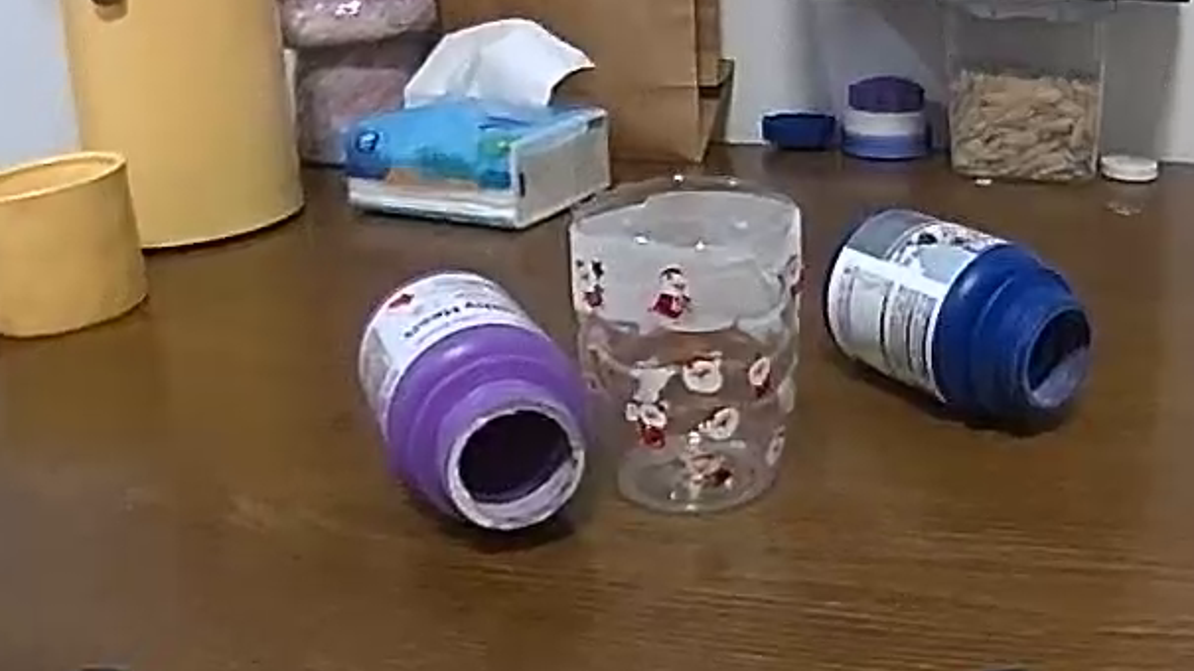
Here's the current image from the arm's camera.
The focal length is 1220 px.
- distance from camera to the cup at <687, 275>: 13.5 inches
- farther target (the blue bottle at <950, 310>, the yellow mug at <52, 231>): the yellow mug
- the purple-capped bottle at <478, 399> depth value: 13.8 inches
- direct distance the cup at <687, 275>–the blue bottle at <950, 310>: 4.5 inches
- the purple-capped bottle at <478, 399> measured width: 2.4 inches
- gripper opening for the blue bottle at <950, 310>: 2.4 inches
